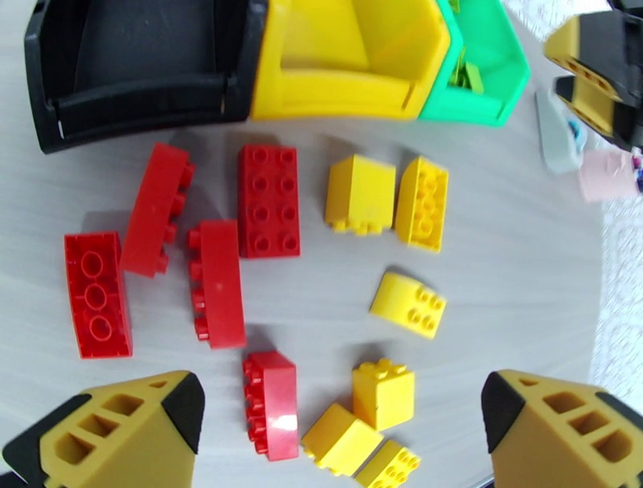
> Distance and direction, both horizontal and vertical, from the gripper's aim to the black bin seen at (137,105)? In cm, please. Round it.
left 10cm / up 8cm
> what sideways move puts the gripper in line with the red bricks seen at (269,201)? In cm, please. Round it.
left 4cm
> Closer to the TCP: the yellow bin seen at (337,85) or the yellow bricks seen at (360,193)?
the yellow bricks
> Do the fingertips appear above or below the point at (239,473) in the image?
above
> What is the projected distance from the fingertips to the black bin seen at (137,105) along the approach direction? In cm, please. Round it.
9cm
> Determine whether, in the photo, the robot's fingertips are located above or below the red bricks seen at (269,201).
below
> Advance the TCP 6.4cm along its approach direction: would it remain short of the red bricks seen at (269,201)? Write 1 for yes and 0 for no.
1
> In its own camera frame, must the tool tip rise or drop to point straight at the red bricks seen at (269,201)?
up
